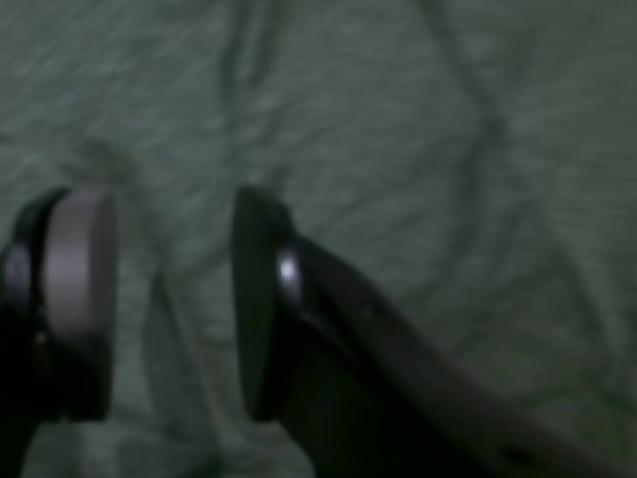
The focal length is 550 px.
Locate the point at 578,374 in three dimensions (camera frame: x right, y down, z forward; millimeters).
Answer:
(96, 52, 235)

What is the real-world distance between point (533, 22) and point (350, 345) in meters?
0.20

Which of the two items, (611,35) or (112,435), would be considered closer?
(112,435)

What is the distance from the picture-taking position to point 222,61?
19.5cm

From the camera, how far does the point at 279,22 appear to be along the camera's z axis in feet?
0.66

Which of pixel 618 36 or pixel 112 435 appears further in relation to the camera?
pixel 618 36

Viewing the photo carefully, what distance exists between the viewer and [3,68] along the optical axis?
0.17m

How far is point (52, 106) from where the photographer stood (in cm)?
17.6

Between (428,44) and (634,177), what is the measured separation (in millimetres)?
97

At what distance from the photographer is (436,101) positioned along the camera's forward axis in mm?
220

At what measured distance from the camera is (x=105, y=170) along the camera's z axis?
0.18m

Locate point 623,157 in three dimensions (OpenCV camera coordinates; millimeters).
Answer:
(114, -31, 244)

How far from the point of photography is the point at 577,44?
0.24 m

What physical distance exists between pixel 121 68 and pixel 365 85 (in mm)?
88

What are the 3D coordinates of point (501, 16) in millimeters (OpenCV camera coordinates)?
(66, -83, 230)

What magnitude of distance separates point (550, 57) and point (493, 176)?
0.169 ft

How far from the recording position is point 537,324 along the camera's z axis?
23.0 centimetres

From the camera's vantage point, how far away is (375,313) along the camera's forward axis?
3.26 inches

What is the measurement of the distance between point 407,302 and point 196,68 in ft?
0.37

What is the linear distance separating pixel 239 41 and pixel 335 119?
44 mm
